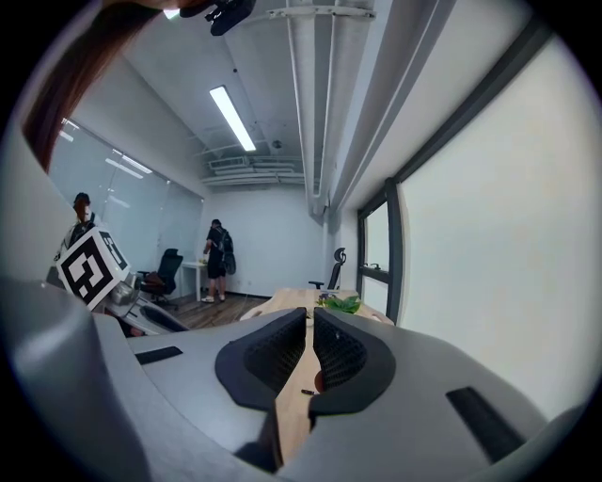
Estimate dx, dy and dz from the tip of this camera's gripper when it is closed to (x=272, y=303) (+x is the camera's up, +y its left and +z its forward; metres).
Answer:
(-0.392, 0.237, 0.816)

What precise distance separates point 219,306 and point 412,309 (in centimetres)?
302.5

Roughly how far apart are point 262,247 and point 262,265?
43.1 cm

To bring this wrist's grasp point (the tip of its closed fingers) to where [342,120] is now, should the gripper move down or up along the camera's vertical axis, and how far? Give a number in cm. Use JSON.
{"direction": "up", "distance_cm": 88.4}

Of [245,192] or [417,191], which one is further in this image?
[245,192]

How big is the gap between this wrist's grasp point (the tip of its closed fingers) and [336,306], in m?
0.544

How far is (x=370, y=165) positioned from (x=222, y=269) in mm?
3061

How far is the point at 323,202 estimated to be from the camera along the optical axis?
8.026 ft

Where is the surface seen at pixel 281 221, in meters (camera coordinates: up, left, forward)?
(0.416, 0.593, 3.227)

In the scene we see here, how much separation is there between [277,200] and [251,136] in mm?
1572

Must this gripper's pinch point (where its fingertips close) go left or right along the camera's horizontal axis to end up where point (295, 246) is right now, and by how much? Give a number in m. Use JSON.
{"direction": "left", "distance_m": 0.250}

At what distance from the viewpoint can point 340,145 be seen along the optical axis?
3.470ft

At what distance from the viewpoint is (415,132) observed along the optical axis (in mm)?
585

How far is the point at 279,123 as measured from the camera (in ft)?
7.007

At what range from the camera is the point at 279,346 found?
7.0 cm

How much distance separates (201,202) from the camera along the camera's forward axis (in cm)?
317.6

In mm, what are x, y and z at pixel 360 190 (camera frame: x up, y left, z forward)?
(531, -577, 1439)

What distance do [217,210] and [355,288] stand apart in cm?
366.1

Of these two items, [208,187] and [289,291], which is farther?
[208,187]

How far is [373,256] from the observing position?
169.3 centimetres

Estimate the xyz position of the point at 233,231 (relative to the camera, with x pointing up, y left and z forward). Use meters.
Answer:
(0.210, 1.806, 3.243)

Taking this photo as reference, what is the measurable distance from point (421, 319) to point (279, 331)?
117.1cm

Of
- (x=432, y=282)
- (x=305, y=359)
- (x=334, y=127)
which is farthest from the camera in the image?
(x=334, y=127)

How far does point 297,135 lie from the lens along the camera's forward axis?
240.2 centimetres

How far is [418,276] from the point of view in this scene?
0.862m

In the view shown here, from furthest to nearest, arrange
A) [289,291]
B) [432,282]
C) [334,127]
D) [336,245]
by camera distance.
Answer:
[336,245]
[289,291]
[334,127]
[432,282]

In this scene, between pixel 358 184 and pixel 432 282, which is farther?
pixel 358 184
